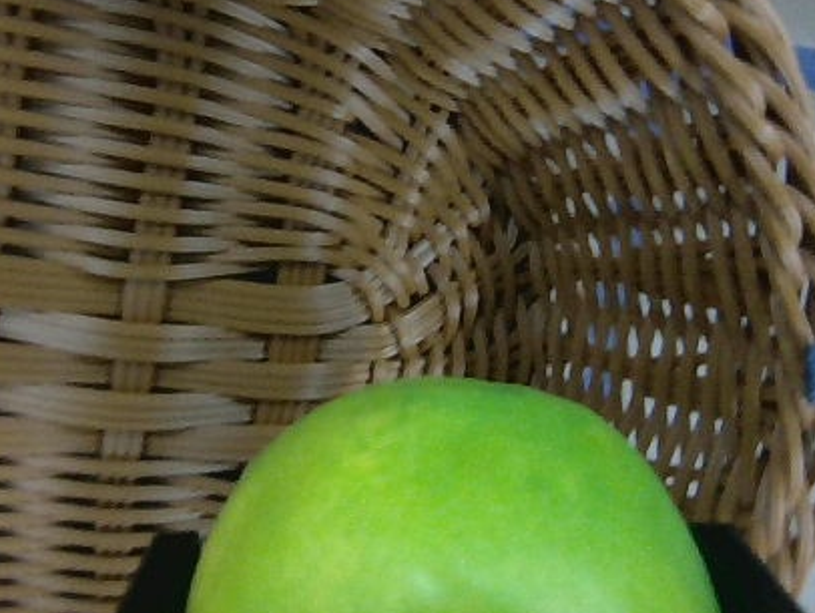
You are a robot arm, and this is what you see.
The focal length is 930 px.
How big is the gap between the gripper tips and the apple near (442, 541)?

27 millimetres

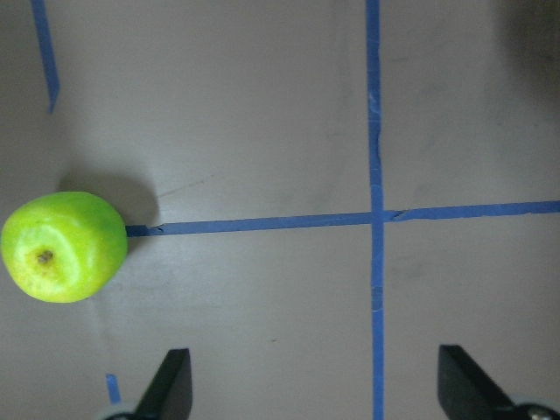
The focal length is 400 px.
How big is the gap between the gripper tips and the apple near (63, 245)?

204 millimetres

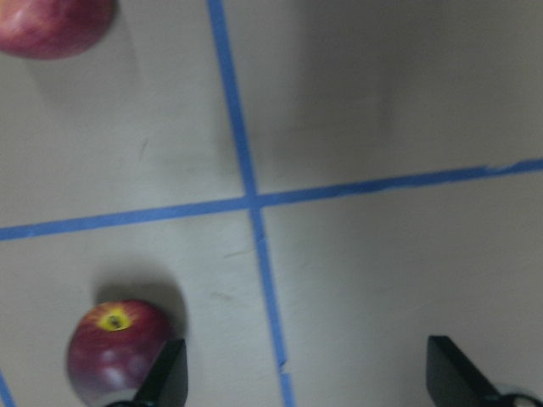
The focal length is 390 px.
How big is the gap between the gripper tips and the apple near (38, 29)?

205 millimetres

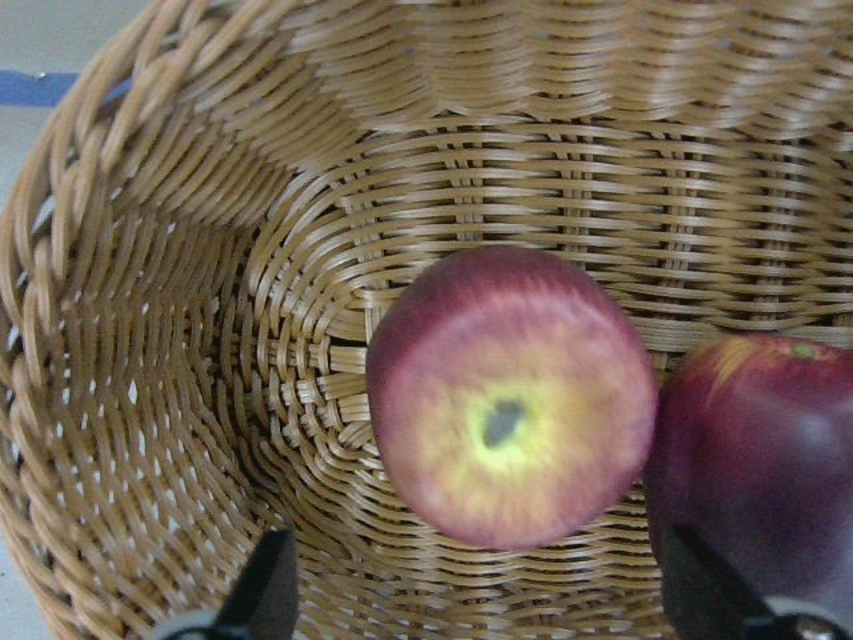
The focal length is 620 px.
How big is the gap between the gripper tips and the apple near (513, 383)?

51 millimetres

